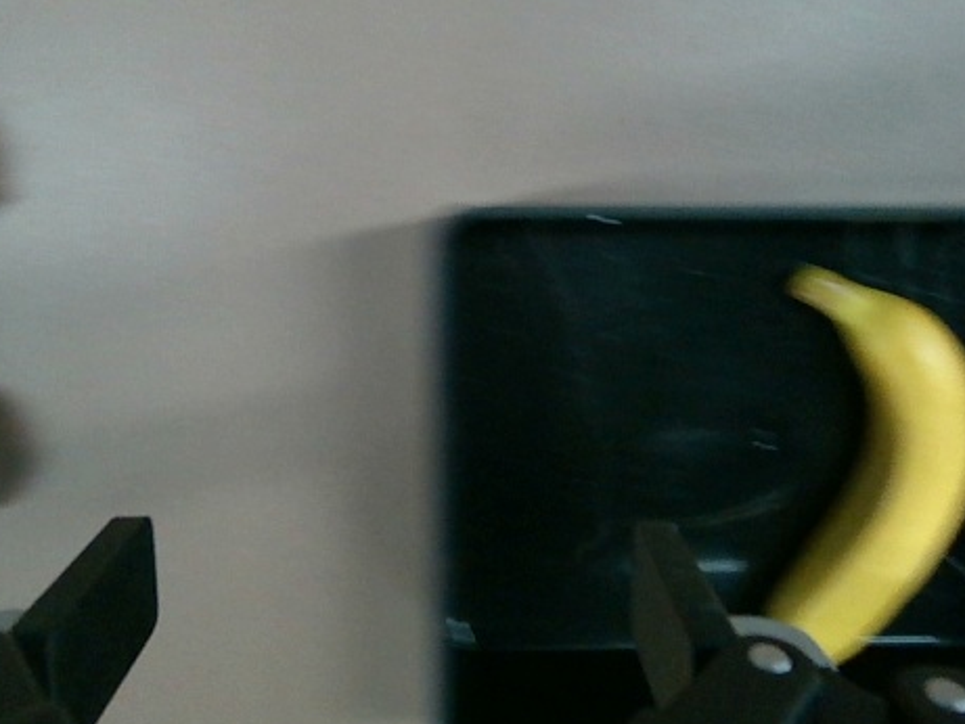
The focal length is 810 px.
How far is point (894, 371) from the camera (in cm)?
35.4
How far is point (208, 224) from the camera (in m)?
0.375
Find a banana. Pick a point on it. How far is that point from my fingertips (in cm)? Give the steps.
Where the fingertips would meet: pixel (393, 564), depth ≈ 16.4 cm
Banana: pixel (894, 519), depth ≈ 35.7 cm
Forward = object depth - fingertip depth = 35.7 - 16.4 = 19.3 cm
Right of the fingertips ≈ 21.0 cm
Down from the fingertips ≈ 5.4 cm
Straight-line distance = √(forward² + right² + down²) = √(19.3² + 21.0² + 5.4²) = 29.0 cm
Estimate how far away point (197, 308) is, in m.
0.381
